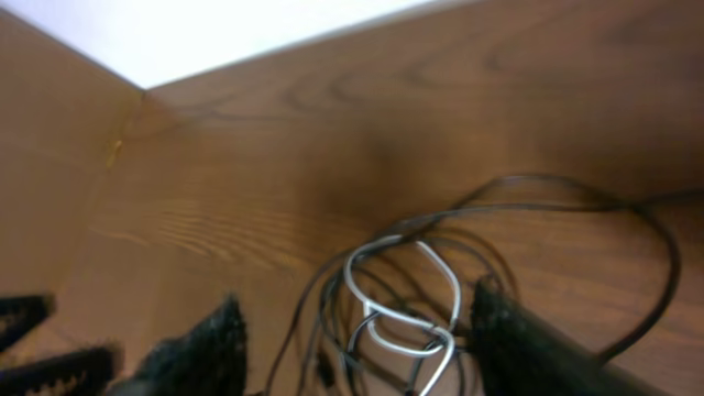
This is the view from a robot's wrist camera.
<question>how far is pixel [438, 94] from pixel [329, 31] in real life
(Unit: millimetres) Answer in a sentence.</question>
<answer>Pixel [329, 31] and pixel [438, 94] are 231 mm apart.</answer>
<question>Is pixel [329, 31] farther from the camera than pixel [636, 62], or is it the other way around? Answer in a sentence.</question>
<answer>Comparing how far pixel [329, 31] and pixel [636, 62] are from the camera, the farther is pixel [329, 31].</answer>
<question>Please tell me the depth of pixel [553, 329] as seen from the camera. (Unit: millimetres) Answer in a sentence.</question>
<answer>From the lens, pixel [553, 329] is about 259 mm away.</answer>
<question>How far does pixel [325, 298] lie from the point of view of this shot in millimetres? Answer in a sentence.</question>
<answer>Pixel [325, 298] has a depth from the camera of 373 mm.</answer>
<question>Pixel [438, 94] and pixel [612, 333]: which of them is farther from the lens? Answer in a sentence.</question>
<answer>Ranking pixel [438, 94] and pixel [612, 333] by depth, the farther comes out as pixel [438, 94].</answer>
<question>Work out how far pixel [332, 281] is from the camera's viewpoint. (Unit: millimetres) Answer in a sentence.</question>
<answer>Pixel [332, 281] appears at a camera distance of 375 mm.</answer>
